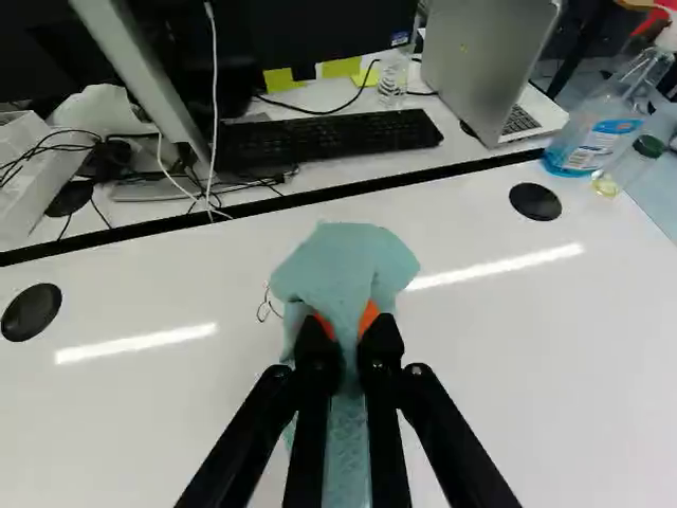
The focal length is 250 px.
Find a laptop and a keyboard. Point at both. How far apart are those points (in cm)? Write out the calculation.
Laptop: at (482, 48), depth: about 45.0 cm
Keyboard: at (252, 145), depth: about 48.8 cm
Difference in the image plane: about 45.8 cm
Depth difference = 48.8 - 45.0 = 3.8 cm
Distance = sqrt(difference in the image plane^2 + depth difference^2) = sqrt(45.8^2 + 3.8^2) = 46.0 cm
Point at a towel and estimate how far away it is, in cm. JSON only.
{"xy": [349, 264], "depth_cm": 14.6}
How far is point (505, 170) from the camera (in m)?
0.50
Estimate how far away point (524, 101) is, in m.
0.58
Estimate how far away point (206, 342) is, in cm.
33.3
